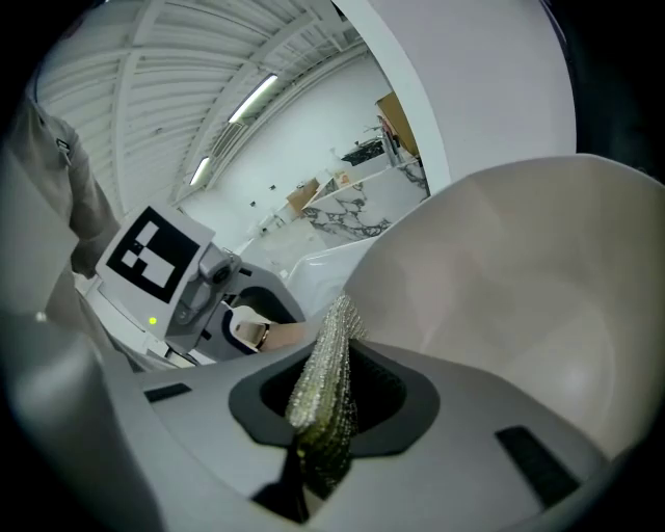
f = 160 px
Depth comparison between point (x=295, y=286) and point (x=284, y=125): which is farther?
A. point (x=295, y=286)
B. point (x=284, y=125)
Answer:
B
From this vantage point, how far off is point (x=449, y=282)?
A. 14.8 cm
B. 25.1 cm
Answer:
A
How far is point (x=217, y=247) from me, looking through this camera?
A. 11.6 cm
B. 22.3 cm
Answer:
A
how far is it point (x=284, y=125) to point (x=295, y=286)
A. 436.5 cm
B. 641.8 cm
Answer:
A
